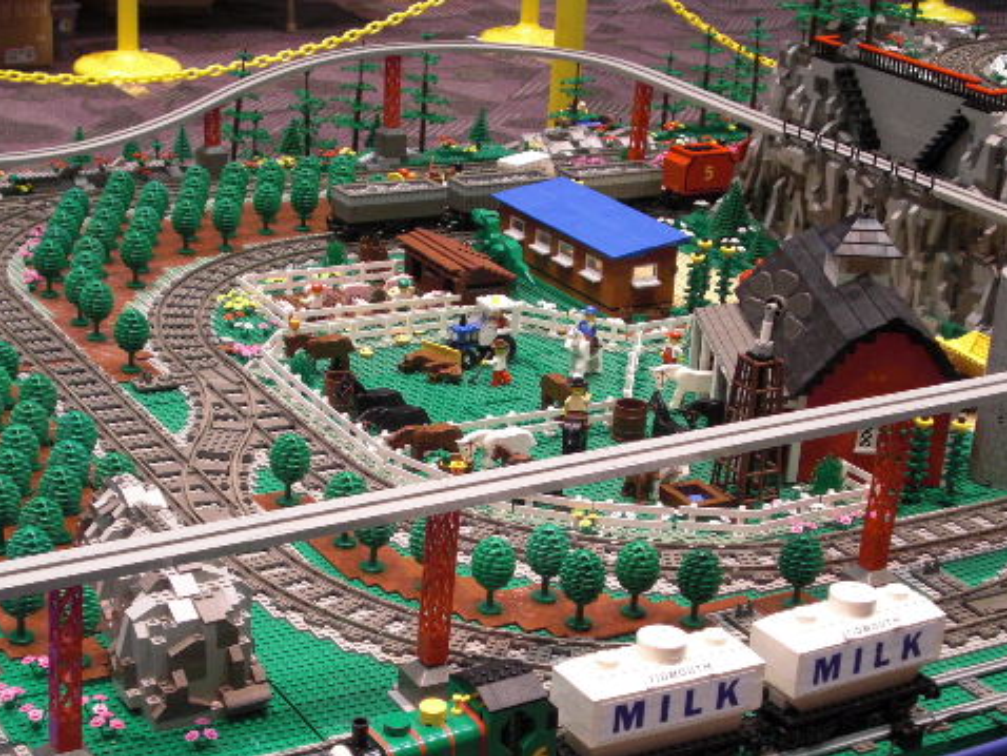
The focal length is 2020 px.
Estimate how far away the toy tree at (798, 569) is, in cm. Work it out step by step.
Opposite edges: (800, 533), (800, 603)
Real size: about 5.3 cm
Apparent size = 603 - 533 = 70 px
Depth = focal length * real size / apparent size = 2020 * 5.3 / 70 = 152.9 cm
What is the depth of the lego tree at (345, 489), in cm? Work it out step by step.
Opposite edges: (351, 470), (337, 546)
Real size: about 6.1 cm
Apparent size = sqrt((351 - 337)^2 + (546 - 470)^2) = 77 px
Depth = focal length * real size / apparent size = 2020 * 6.1 / 77 = 160.0 cm
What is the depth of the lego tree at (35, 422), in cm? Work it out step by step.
Opposite edges: (12, 410), (49, 439)
Real size: about 3.9 cm
Apparent size = sqrt((49 - 12)^2 + (439 - 410)^2) = 47 px
Depth = focal length * real size / apparent size = 2020 * 3.9 / 47 = 167.6 cm
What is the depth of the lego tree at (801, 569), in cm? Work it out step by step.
Opposite edges: (800, 533), (800, 603)
Real size: about 5.3 cm
Apparent size = 603 - 533 = 70 px
Depth = focal length * real size / apparent size = 2020 * 5.3 / 70 = 152.9 cm
